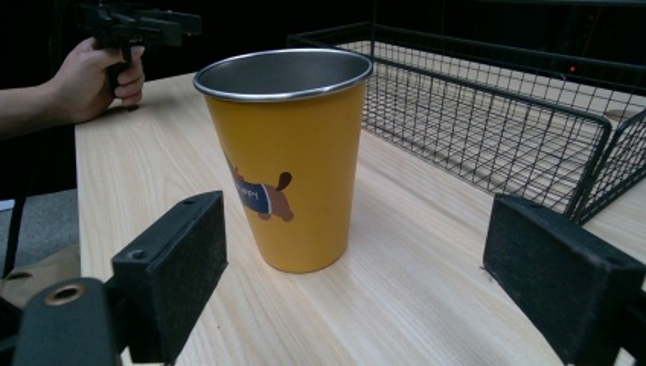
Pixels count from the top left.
Please compare the cup at (285, 153) and the surface at (212, 173) and say which is nearer to the camera. Answer in a sentence. Answer: That would be the cup at (285, 153).
Which of the surface at (626, 22) and the surface at (375, 119) is at the greater distance from the camera? Answer in a sentence. Answer: That's the surface at (626, 22).
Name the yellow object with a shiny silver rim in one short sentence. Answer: It is a cup with a cartoon dog printed on its side.
Of the two, the surface at (358, 336) and the surface at (578, 130), which is closest to the camera? Answer in a sentence. Answer: The surface at (358, 336) is closer to the camera.
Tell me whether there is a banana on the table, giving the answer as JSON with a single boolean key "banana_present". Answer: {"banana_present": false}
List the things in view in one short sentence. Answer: A yellow cup, a black wire basket, a wooden table, a person's hand holding a black device, and dark gripper jaws are in view.
What is the distance between the camera and the surface at (380, 150)? Tell me briefly. Answer: 32.2 cm from the camera.
